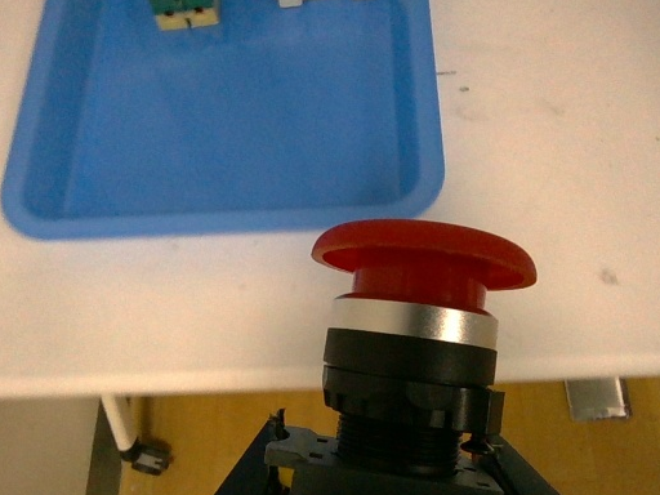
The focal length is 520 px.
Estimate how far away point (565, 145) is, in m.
0.33
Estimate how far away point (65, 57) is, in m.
0.37
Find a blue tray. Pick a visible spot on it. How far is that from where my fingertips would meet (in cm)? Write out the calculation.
Where the fingertips would meet: pixel (372, 420), depth ≈ 10.2 cm
Blue tray: pixel (273, 117), depth ≈ 35.9 cm
Ahead = object depth − fingertip depth = 35.9 − 10.2 = 25.7 cm
Right of the fingertips ≈ -4.6 cm
Down from the fingertips ≈ -15.7 cm
Total distance = √(ahead² + right² + down²) = √(25.7² + (-4.6)² + (-15.7)²) = 30.5 cm
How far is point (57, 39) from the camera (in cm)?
36.0
